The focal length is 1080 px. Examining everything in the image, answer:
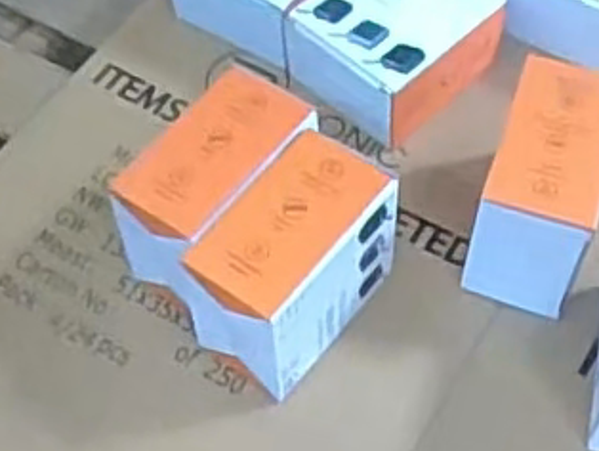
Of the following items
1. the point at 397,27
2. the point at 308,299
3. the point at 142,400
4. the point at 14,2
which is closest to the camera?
the point at 308,299

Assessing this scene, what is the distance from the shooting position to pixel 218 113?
620 millimetres

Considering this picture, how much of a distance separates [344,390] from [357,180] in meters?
0.132

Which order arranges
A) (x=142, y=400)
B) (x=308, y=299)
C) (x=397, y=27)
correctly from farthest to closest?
(x=397, y=27) > (x=142, y=400) > (x=308, y=299)

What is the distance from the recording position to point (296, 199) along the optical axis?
0.582 meters

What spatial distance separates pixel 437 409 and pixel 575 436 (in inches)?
3.17

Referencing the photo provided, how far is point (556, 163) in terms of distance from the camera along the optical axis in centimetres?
58.8

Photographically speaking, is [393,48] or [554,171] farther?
[393,48]

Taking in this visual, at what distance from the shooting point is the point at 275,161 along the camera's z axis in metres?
0.597

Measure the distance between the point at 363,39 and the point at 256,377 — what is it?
0.234 metres

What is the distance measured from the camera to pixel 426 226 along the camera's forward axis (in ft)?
2.282

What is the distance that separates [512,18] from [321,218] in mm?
261

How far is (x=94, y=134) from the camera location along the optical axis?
2.422 ft

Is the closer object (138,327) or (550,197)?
(550,197)

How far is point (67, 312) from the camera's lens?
667 millimetres

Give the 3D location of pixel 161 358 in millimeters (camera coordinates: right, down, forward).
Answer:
(-83, 80, 652)

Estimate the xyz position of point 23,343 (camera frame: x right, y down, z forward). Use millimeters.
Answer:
(-166, 71, 656)

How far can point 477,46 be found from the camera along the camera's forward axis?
72.8cm

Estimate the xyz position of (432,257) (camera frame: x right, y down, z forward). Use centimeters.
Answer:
(8.4, 2.0, 68.0)

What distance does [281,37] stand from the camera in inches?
28.90

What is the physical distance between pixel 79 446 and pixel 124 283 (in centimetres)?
10.6

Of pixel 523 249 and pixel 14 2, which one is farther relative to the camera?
pixel 14 2

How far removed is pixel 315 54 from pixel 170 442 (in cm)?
26.8
